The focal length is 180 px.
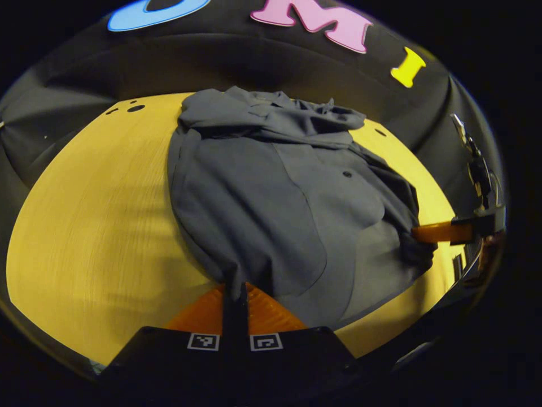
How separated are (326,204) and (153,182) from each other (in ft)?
0.738

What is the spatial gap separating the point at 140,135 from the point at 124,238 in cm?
24.4

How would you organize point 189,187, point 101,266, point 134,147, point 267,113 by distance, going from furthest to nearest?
1. point 267,113
2. point 134,147
3. point 189,187
4. point 101,266

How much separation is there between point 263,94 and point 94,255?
1.986ft

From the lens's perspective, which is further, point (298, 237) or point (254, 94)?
point (254, 94)

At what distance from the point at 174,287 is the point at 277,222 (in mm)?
124

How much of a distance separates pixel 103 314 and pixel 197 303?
0.385ft

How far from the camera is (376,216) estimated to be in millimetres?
218

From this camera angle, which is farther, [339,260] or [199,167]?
[199,167]

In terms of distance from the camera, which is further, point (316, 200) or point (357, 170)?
point (357, 170)

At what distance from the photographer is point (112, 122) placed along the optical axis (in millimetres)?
285

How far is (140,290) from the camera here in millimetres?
114

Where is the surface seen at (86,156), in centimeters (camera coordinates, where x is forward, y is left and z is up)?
(19.8, 34.6, 11.1)

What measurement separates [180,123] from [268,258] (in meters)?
0.305

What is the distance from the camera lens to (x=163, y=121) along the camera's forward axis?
30.1 centimetres

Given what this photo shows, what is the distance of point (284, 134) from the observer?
11.97 inches

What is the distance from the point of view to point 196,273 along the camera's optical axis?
14.2 centimetres

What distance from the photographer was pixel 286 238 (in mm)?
174

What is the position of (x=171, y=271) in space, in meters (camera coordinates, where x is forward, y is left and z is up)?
(0.136, 0.089, -0.072)

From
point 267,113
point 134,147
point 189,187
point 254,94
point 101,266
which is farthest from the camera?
point 254,94

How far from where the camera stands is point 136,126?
27.9 centimetres

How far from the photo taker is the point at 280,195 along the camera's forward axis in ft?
0.712

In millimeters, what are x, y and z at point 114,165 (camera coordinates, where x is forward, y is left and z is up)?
(199, 241, 72)
